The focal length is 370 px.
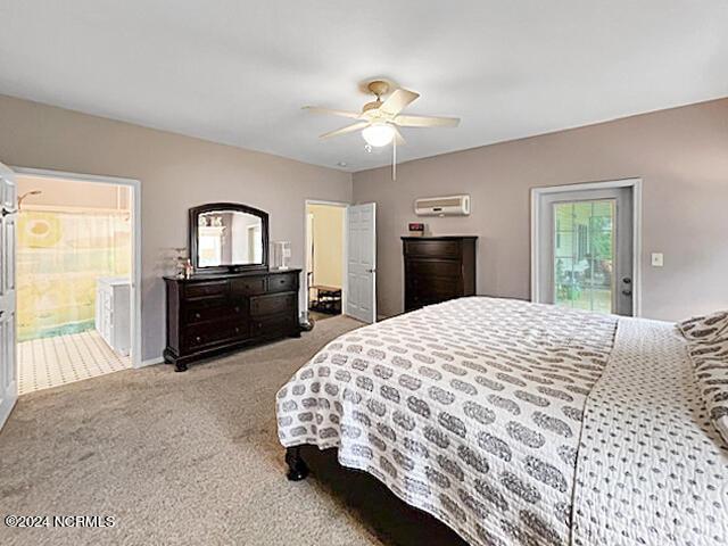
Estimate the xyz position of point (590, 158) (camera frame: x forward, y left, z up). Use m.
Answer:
(3.80, -2.35, 1.18)

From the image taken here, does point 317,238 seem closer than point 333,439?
No

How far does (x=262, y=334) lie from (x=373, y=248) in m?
2.13

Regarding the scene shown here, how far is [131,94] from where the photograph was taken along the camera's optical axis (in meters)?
3.03

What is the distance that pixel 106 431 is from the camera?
2.59m

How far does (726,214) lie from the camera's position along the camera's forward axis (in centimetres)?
314

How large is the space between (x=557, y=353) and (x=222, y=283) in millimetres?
3425

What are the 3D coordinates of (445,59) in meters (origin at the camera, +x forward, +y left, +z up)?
(2.46, -0.54, 1.43)

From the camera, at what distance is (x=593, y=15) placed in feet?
6.44

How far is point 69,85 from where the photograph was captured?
2.85m

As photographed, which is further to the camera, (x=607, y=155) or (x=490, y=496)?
(x=607, y=155)

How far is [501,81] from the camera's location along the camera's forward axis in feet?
9.10

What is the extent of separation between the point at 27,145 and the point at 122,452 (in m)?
2.73

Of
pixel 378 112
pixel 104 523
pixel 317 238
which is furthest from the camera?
pixel 317 238

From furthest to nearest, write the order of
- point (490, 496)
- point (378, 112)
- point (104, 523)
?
point (378, 112), point (104, 523), point (490, 496)

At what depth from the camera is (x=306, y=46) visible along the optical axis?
89.9 inches

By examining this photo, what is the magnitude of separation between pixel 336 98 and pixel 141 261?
2640mm

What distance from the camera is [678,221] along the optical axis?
3.36 m

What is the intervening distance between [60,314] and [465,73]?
6.23 m

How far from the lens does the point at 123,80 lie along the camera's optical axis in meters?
2.76

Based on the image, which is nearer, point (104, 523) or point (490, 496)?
point (490, 496)

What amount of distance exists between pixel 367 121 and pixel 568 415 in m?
2.41

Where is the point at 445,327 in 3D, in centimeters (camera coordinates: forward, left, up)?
(230, -51, -34)
